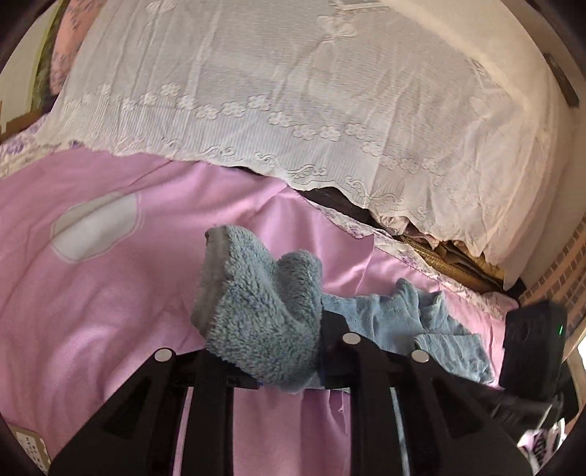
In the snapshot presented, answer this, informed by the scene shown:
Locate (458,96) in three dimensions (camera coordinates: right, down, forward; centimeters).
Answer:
(44.6, -38.4, 38.0)

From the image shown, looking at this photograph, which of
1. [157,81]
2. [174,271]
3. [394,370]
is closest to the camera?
[394,370]

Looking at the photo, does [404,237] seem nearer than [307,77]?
No

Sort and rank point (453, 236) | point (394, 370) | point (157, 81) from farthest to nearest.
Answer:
point (453, 236), point (157, 81), point (394, 370)

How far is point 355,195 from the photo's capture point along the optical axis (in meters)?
0.570

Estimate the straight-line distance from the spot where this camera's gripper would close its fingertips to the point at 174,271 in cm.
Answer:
16.9

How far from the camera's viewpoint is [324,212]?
527mm

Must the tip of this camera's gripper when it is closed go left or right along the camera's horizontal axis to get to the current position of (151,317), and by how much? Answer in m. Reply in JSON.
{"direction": "left", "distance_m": 0.136}

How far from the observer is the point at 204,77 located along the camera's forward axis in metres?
0.386

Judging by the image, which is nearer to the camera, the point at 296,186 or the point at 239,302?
the point at 239,302

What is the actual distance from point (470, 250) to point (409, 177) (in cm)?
32.6

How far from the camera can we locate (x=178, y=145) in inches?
17.43

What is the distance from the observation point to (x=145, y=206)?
285 mm

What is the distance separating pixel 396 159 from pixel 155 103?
2.030ft

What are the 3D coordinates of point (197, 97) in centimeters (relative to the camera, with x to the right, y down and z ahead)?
(-21.4, -32.7, 40.8)

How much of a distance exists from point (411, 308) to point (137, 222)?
458 mm

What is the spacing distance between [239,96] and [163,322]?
0.468 m

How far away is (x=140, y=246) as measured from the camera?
234 millimetres

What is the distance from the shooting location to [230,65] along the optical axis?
37.9 centimetres

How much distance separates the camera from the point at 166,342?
17.0 centimetres

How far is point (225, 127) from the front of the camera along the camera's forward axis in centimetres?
45.5

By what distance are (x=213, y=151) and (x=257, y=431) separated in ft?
1.687

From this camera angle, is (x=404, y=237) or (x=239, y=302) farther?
(x=404, y=237)

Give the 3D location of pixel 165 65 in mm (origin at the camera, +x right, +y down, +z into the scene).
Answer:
(-296, -413, 347)

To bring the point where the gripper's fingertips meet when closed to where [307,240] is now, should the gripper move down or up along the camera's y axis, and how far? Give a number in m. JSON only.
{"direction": "up", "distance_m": 0.034}

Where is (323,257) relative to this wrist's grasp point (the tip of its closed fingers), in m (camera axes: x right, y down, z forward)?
(0.055, -0.006, 0.246)

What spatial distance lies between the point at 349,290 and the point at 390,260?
0.167m
